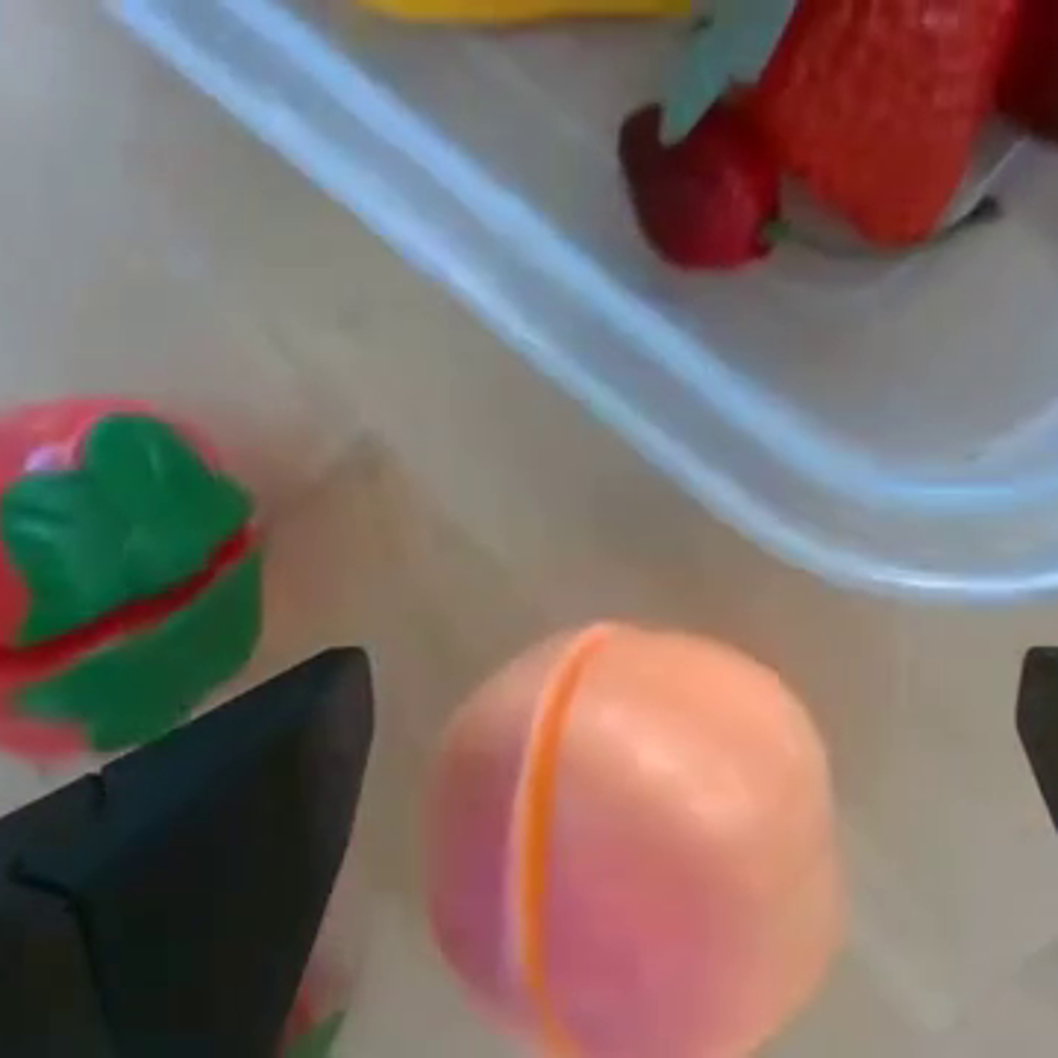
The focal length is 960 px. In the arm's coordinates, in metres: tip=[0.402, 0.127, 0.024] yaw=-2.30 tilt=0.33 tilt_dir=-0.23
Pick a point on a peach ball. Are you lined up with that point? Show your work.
Peach ball: at (636, 839)
Spot straight below the gripper: (724, 685)
Gap right in the picture ≈ -0.009 m
Gap up in the picture ≈ -0.014 m
Picture right, in the arm's axes = (cos(yaw), sin(yaw)) = (cos(-2.30), sin(-2.30)) = (-0.666, -0.746)
Picture up, in the arm's axes = (-sin(yaw), cos(yaw)) = (0.746, -0.666)
Move = gap right * picture right + gap up * picture up = -0.009 * (-0.666, -0.746) + (-0.014) * (0.746, -0.666) = (-0.004, 0.016) m
Target = tip + move = (0.402, 0.127) + (-0.004, 0.016) = (0.398, 0.143) m
Distance to move = sqrt((-0.004)^2 + 0.016^2) = 0.016 m
Lined up (within 0.02 m)? 0.016 < 0.02, so yes
